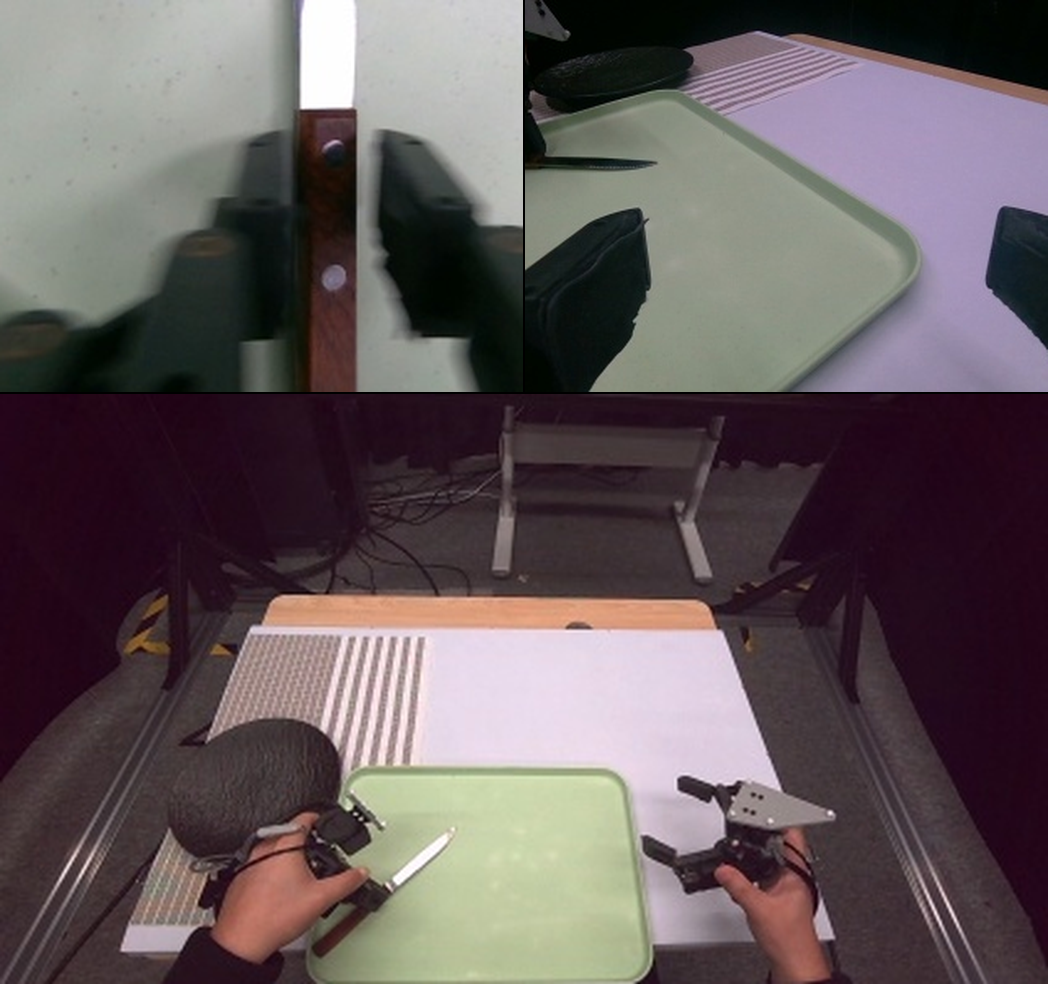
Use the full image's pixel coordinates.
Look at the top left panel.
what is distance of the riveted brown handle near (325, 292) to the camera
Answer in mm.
The riveted brown handle near (325, 292) has a depth from the camera of 99 mm.

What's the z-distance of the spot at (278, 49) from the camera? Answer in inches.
Relative to the camera, the spot at (278, 49) sits at a depth of 3.9 in.

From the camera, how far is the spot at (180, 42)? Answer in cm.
The estimated depth of the spot at (180, 42) from the camera is 9.8 cm.

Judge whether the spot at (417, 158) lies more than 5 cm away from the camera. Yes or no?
Yes

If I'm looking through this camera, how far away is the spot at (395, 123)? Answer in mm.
Measured from the camera, the spot at (395, 123) is 113 mm away.

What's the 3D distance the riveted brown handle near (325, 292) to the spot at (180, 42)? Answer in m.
Taking depth into account, the riveted brown handle near (325, 292) and the spot at (180, 42) are 0.059 m apart.

